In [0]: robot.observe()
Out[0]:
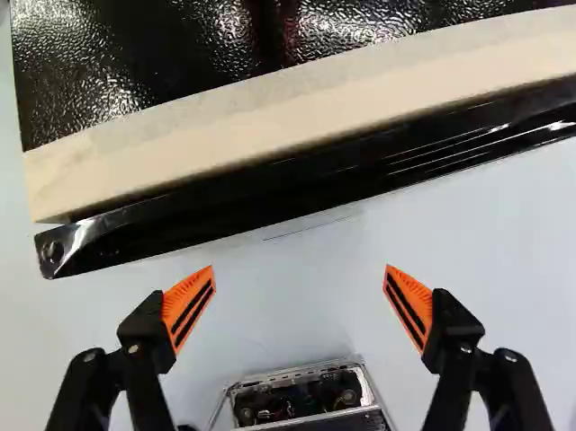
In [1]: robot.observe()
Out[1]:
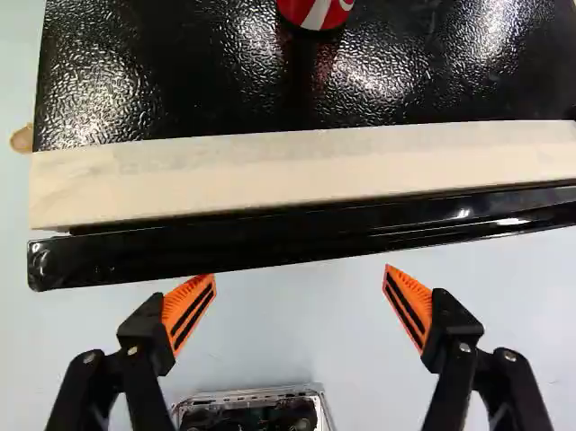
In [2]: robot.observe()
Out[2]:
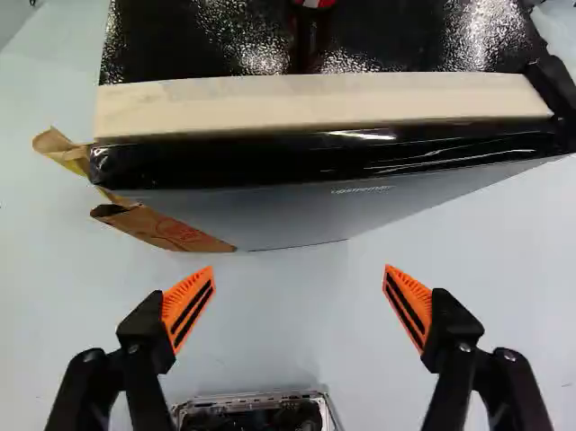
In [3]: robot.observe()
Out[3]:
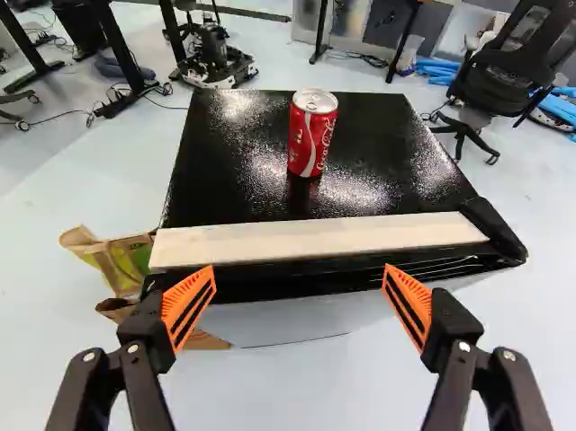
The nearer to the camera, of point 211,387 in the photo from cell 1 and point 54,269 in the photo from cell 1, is point 54,269 in the photo from cell 1.
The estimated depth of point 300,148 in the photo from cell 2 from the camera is 18.5 cm.
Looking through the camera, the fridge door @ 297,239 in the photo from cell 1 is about 15.0 cm away.
